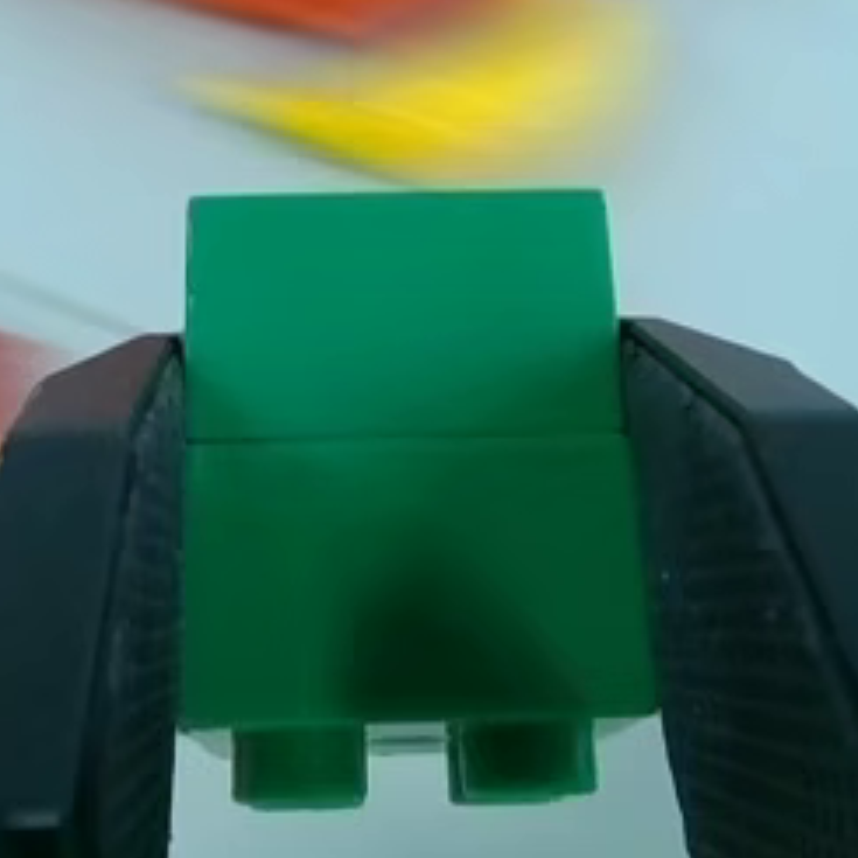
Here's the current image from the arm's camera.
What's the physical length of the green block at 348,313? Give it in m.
0.031 metres
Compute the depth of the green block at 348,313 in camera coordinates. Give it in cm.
10.1 centimetres
